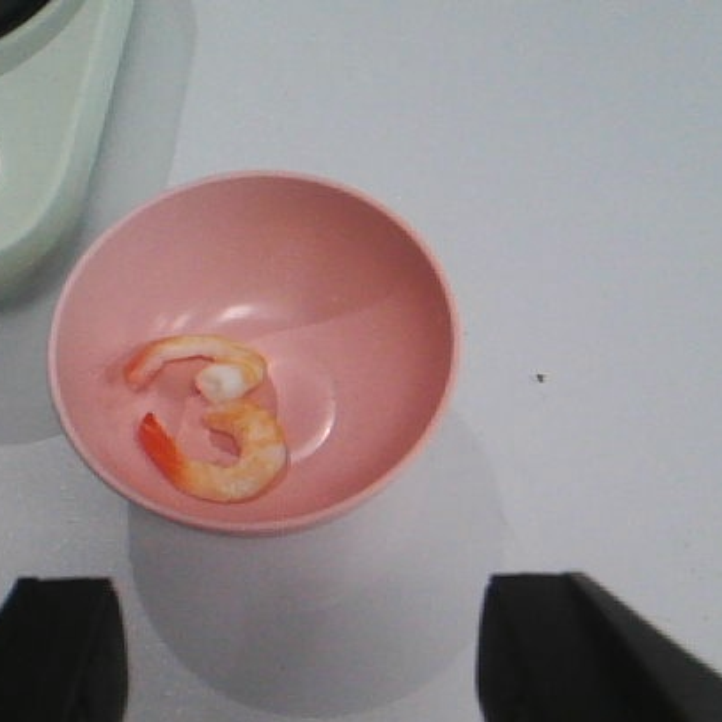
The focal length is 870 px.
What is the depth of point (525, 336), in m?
0.35
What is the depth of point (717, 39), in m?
0.41
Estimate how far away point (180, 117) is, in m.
0.41
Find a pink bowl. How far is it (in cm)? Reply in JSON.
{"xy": [290, 265], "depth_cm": 33.7}
